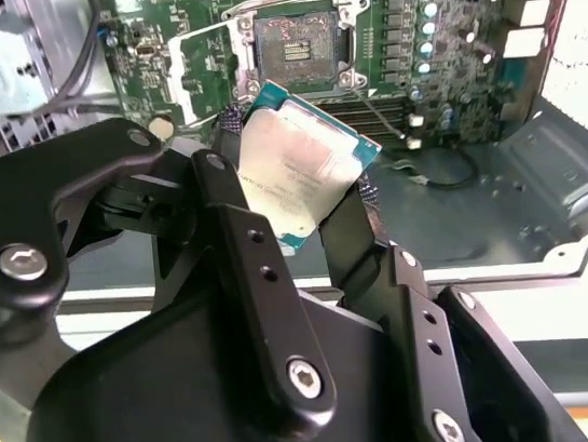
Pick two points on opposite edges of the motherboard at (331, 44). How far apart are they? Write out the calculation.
True size ≈ 28.2 cm
Endpoints: (104, 44), (502, 44)
Size in the image = 502 − 104 = 398 px
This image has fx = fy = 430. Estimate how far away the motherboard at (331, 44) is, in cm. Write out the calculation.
Depth = focal length × true size ÷ size in the image = 430 × 28.2 ÷ 398 = 30.5 cm
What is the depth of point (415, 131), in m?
0.333
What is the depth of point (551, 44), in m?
0.272
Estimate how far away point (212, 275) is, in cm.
8.5
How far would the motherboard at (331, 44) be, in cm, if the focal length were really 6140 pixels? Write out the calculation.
Depth = focal length × true size ÷ size in the image = 6140 × 28.2 ÷ 398 = 435.0 cm
